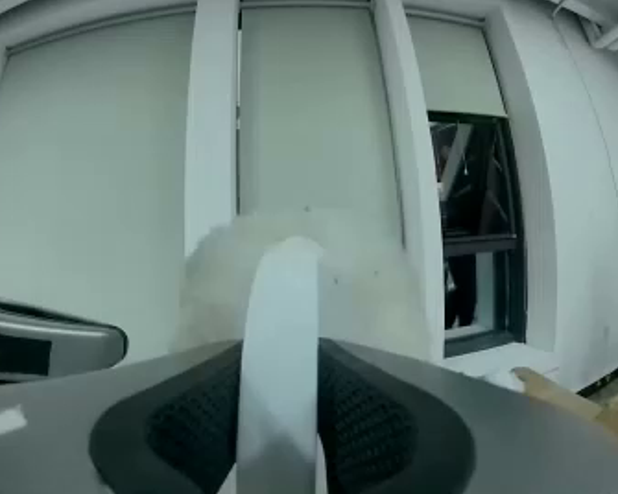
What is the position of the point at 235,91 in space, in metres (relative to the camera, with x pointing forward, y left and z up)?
(1.212, 0.363, 0.766)

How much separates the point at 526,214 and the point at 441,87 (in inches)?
36.75

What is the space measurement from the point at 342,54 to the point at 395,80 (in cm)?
35.6

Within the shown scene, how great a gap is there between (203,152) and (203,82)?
364mm

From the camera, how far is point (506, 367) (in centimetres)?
130.9

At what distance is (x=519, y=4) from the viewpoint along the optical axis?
1.260m

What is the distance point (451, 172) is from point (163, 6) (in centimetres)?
211.1

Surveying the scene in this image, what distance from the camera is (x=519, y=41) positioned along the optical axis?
1.254 metres

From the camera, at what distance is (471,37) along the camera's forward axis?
1443mm

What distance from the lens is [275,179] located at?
4.371 feet

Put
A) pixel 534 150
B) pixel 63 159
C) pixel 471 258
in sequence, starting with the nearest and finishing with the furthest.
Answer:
pixel 63 159 < pixel 534 150 < pixel 471 258

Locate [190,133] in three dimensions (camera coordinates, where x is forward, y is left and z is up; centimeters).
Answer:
(112.8, 53.6, 50.7)

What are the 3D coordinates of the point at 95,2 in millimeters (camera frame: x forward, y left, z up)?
(1013, 1291, 1437)

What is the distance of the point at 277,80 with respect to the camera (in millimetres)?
1320

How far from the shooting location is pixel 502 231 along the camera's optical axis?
5.283 feet

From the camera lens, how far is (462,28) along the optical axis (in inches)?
56.52

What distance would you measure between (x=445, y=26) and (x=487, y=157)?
93.7 cm

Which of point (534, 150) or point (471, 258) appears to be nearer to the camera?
point (534, 150)

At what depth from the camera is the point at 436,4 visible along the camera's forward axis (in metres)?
1.334

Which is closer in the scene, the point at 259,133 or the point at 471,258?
the point at 259,133

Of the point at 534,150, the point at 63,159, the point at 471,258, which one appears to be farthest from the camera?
the point at 471,258

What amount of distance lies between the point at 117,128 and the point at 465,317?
2.447m
